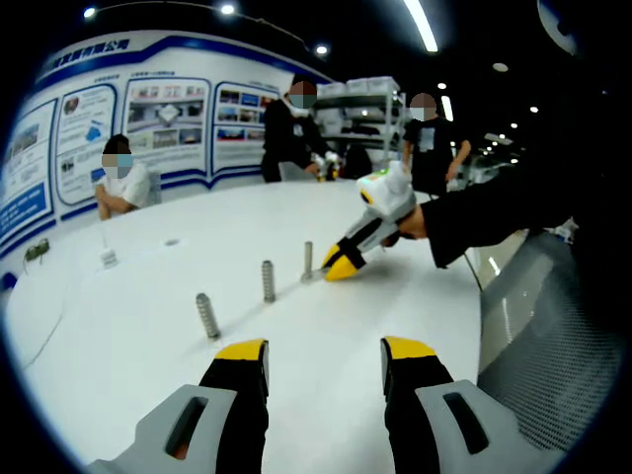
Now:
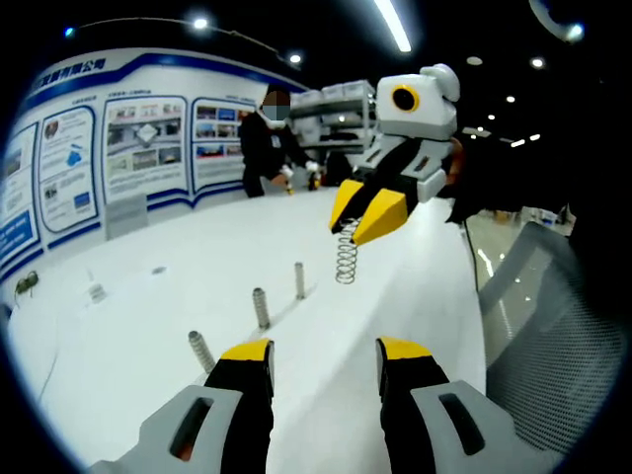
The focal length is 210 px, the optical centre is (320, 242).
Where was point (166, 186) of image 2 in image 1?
[184, 165]
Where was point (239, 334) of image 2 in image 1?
[244, 302]
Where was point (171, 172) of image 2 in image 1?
[190, 152]
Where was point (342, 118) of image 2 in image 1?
[365, 113]
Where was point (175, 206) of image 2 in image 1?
[192, 186]
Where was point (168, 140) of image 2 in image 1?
[189, 121]
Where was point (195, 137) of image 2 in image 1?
[216, 120]
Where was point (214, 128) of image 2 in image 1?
[236, 113]
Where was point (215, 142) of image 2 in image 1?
[237, 126]
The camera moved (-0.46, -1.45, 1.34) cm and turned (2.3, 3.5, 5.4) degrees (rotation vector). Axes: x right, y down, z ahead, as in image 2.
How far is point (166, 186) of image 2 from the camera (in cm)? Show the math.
In image 1: (184, 165)
Lens distortion: too large to triangulate
Estimated depth: about 162.7 cm
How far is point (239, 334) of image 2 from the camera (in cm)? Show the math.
In image 1: (244, 302)
Lens distortion: too large to triangulate
Estimated depth: about 23.2 cm
